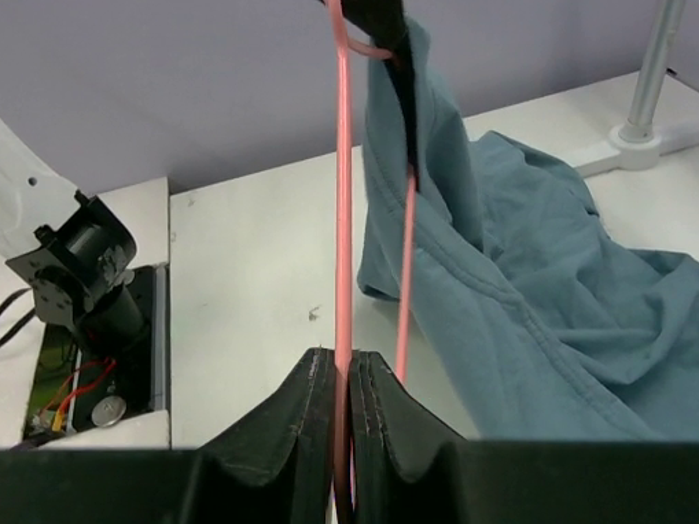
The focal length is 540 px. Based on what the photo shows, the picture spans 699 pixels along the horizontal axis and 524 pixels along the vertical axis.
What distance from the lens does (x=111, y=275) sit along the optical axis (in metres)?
0.440

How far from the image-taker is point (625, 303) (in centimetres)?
44.0

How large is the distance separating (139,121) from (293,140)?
19.8 cm

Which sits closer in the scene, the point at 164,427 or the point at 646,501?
the point at 646,501

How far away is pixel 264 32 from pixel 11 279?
1.362 feet

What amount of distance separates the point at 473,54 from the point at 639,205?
308 mm

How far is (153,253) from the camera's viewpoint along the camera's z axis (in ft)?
2.030

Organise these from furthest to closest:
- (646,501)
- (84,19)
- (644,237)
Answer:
(84,19) → (644,237) → (646,501)

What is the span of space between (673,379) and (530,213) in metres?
0.180

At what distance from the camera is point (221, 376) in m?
0.473

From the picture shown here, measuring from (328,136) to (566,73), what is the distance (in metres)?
0.357

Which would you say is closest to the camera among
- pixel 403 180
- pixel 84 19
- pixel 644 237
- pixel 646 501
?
pixel 646 501

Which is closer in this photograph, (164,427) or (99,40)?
(164,427)

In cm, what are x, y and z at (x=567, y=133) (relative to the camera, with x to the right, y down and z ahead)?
(27.3, -16.0, 68.4)

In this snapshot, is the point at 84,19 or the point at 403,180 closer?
the point at 403,180

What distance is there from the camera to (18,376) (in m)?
0.504

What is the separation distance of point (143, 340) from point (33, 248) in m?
0.143

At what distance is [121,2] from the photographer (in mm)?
589

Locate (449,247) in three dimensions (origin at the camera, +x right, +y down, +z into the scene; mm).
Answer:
(49, -7, 265)

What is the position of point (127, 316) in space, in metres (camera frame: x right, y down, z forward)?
(-0.203, 0.050, 0.488)

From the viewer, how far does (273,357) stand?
0.481 metres

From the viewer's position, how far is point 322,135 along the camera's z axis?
0.750 meters

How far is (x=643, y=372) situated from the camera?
379 millimetres
